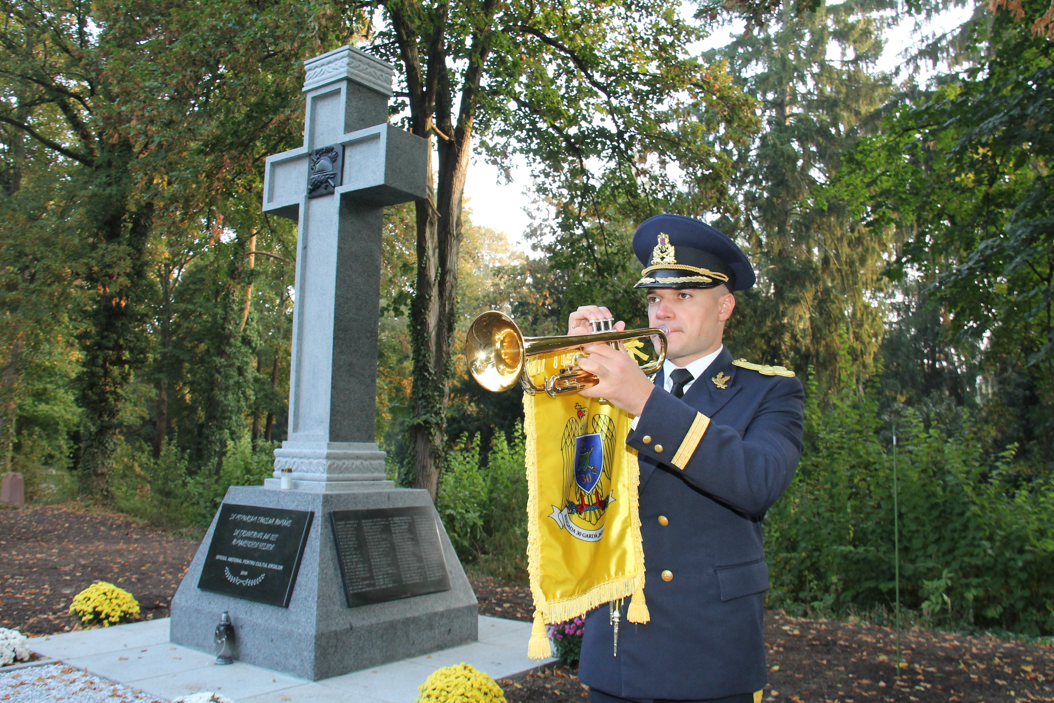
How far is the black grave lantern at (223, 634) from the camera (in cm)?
487.1
